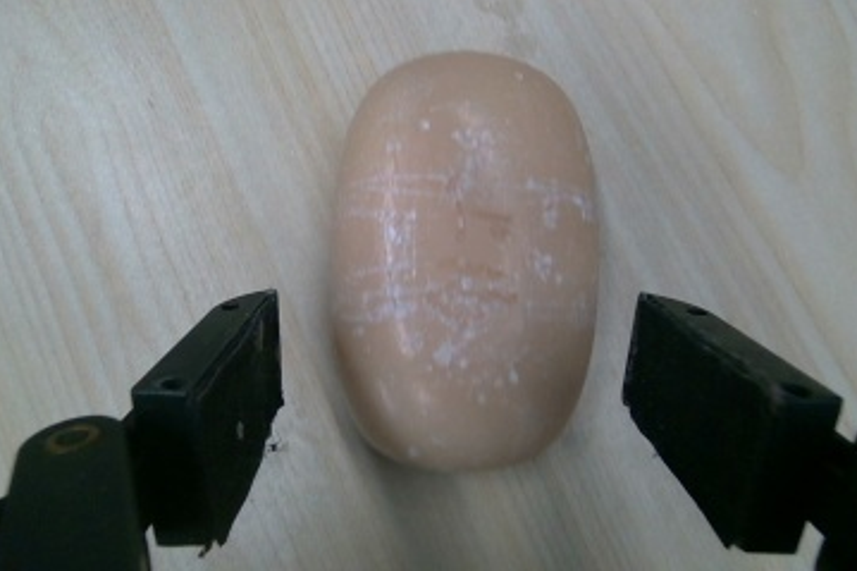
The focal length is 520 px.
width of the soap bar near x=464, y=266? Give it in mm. Probably around 56 mm.
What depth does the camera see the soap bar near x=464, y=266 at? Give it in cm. The soap bar near x=464, y=266 sits about 10.3 cm away.
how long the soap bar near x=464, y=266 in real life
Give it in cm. close to 8.9 cm
